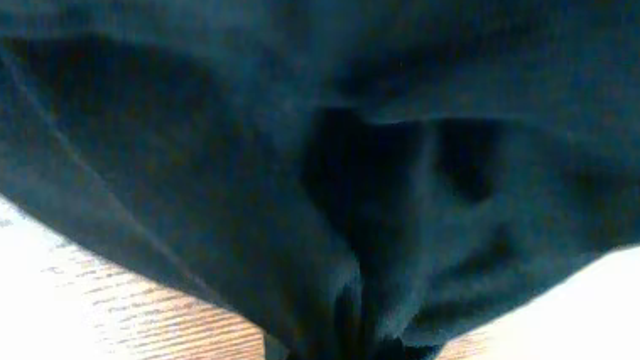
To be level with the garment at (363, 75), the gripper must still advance 25 mm.
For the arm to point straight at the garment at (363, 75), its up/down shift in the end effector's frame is 40 mm up.
